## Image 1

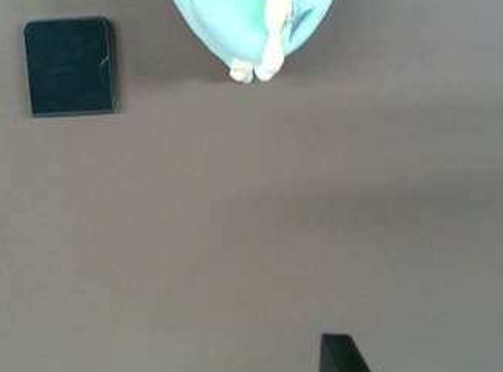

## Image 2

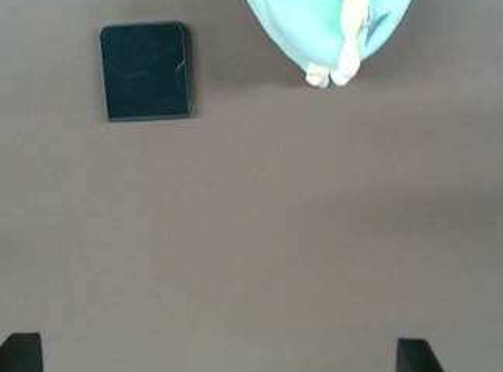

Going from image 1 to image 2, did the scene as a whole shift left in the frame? no
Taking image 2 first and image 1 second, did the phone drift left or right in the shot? left
